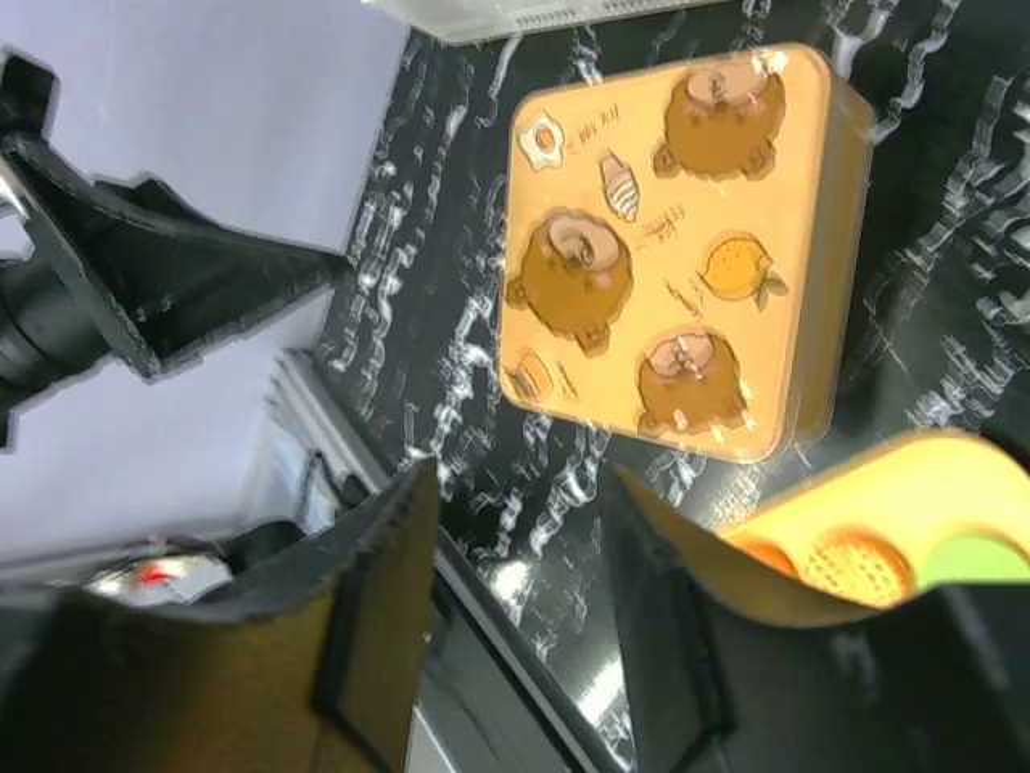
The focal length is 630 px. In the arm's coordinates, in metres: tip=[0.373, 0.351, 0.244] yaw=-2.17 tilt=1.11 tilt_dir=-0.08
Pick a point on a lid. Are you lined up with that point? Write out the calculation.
Lid: at (663, 186)
Where the gripper would land if it went straight down: (849, 437)
Gap right in the image ≈ -0.059 m
Gap up in the image ≈ 0.123 m
Image right, in the arm's axes = (cos(yaw), sin(yaw)) = (cos(-2.17), sin(-2.17)) = (-0.564, -0.826)
Image up, in the arm's axes = (-sin(yaw), cos(yaw)) = (0.826, -0.564)
Move = gap right * image right + gap up * image up = -0.059 * (-0.564, -0.826) + 0.123 * (0.826, -0.564) = (0.135, -0.021) m
Target = tip + move = (0.373, 0.351) + (0.135, -0.021) = (0.508, 0.330) m
Distance to move = sqrt(0.135^2 + (-0.021)^2) = 0.137 m
Lined up (within 0.02 m)? 0.137 >= 0.02, so no
